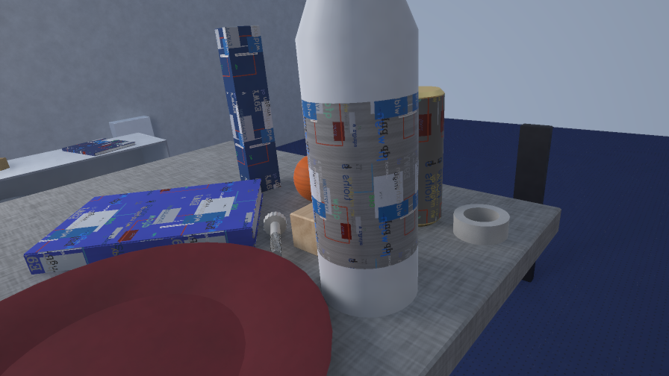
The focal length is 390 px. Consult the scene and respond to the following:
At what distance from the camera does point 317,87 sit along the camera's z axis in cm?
22.5

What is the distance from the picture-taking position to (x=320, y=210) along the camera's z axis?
26.0 centimetres

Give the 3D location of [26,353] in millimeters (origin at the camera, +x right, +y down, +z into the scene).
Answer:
(-206, 111, 260)

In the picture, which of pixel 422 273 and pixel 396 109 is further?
pixel 422 273

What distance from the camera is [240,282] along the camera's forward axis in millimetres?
308

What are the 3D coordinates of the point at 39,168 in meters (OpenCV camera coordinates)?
(-0.803, -0.052, 1.053)

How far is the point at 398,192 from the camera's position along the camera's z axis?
24.4 cm

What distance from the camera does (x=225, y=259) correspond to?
0.333 metres

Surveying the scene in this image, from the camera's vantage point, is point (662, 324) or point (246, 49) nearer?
point (246, 49)

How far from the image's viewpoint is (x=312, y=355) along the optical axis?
0.222 m

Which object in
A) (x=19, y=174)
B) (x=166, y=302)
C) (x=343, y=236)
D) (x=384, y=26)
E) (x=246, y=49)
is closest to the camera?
(x=384, y=26)

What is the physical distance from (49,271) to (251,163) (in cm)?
23.8

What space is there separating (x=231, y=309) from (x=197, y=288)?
44mm

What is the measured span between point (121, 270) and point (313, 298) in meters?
0.178

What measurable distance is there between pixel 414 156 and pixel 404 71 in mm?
55

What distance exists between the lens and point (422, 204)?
0.380 metres

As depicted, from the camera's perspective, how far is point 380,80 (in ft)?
0.708
